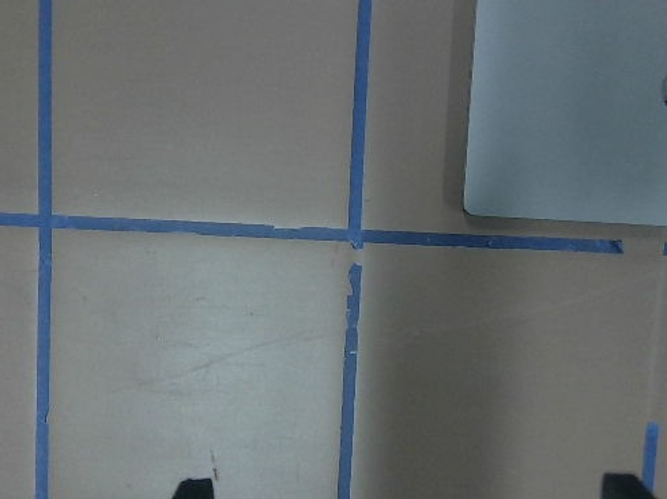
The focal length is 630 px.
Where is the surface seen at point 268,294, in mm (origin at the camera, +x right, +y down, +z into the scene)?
(-50, 35, 489)

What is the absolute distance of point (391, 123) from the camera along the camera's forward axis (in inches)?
18.81

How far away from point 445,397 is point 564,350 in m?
0.10

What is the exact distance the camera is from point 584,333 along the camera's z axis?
48.1 cm

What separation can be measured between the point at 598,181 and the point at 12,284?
17.86 inches

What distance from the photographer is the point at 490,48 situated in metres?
0.46

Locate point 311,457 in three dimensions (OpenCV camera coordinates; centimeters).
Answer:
(-1.8, 16.4, 49.5)

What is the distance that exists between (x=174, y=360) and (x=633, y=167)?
1.242ft

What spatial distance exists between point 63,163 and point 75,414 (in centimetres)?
19.5

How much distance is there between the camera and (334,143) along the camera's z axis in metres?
0.48

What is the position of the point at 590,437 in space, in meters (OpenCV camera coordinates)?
(0.201, 0.148, 0.486)

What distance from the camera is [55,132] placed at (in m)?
0.49

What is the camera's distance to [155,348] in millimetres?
495

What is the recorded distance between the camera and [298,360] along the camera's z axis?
0.49m

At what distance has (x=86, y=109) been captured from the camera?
19.17 inches

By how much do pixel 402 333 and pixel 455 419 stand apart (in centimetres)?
8.0

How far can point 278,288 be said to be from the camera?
19.25 inches

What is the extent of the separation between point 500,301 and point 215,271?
221 mm
